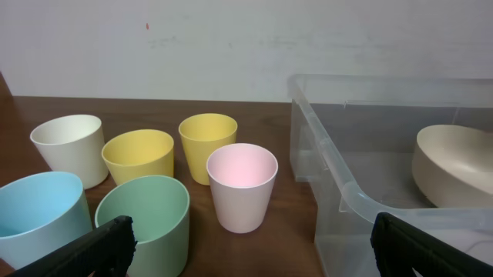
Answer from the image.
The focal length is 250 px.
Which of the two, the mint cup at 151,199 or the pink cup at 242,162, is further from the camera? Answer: the pink cup
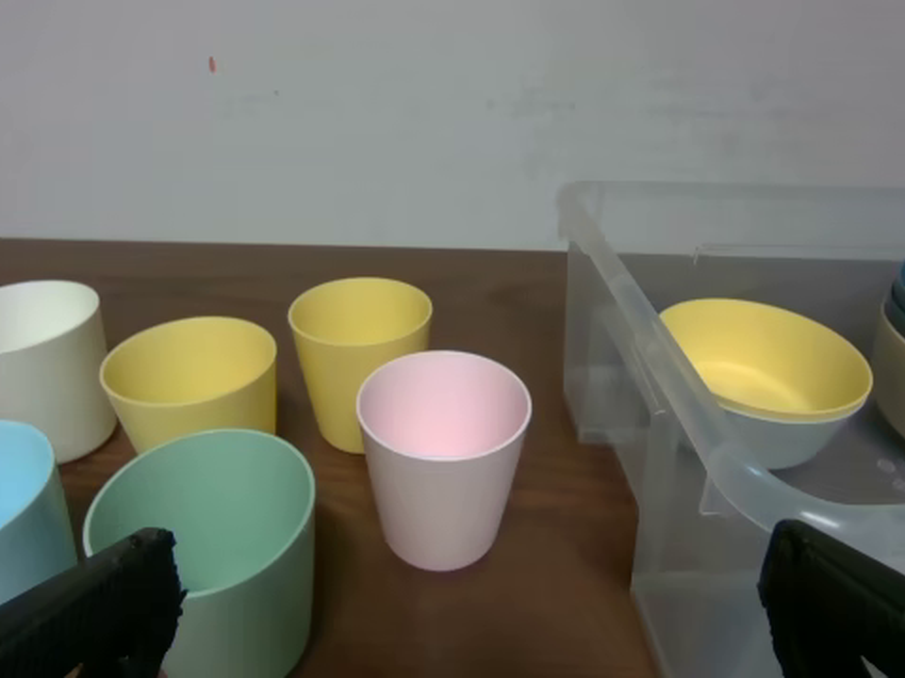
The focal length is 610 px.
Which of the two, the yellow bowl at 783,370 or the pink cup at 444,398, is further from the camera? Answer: the yellow bowl
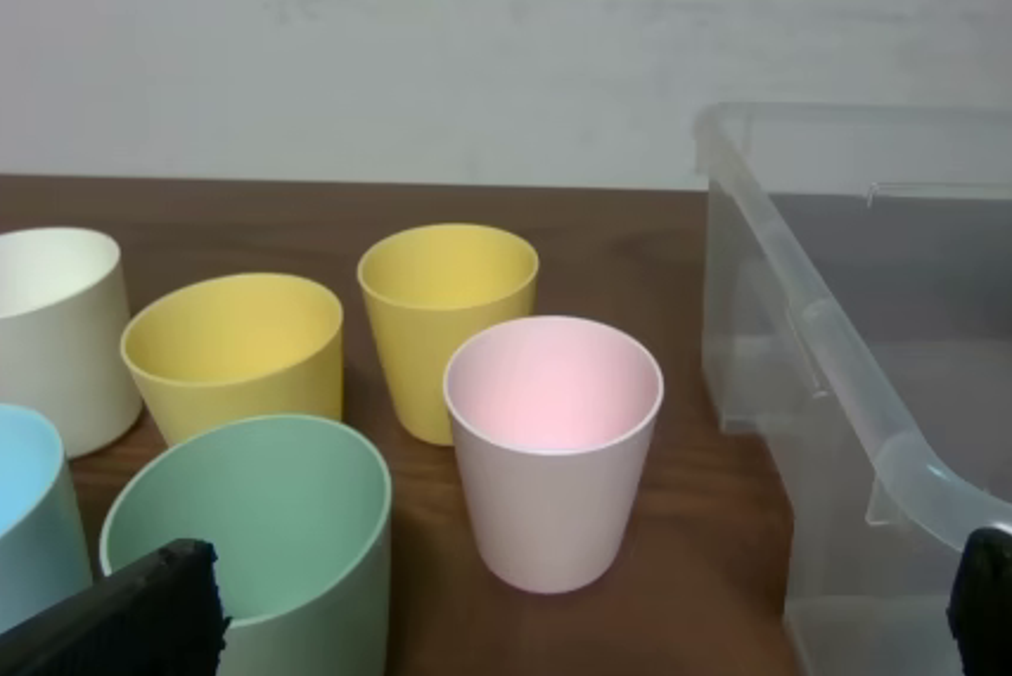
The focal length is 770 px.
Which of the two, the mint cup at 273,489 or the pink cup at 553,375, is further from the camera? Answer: the pink cup
